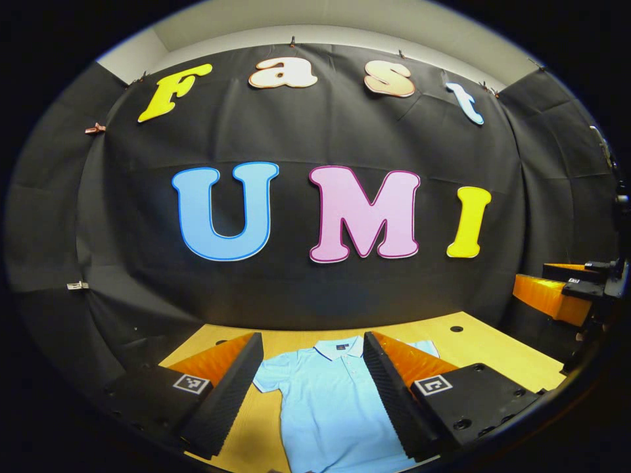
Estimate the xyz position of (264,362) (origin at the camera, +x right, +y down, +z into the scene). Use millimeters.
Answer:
(-148, 406, 491)

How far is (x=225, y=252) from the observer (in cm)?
56.9

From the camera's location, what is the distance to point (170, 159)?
524mm

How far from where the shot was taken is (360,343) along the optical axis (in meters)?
0.584

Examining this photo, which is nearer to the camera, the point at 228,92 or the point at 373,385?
the point at 373,385

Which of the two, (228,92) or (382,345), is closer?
(382,345)

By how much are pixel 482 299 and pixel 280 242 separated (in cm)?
89.0

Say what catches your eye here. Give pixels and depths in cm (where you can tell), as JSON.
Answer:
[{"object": "wooden table", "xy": [487, 348]}, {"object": "light blue polo shirt", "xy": [323, 401], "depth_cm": 31.9}]

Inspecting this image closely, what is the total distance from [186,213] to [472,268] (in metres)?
1.034

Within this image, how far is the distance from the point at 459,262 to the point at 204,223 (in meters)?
0.877

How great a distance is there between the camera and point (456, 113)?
580mm

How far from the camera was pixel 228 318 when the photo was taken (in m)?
0.671

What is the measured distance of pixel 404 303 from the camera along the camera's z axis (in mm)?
673

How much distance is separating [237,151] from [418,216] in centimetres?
59.3

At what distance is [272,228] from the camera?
579 mm

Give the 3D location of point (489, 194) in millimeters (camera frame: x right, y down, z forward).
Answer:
(689, -195, 616)

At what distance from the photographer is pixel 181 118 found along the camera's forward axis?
514mm

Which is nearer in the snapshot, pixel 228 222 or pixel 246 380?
pixel 246 380
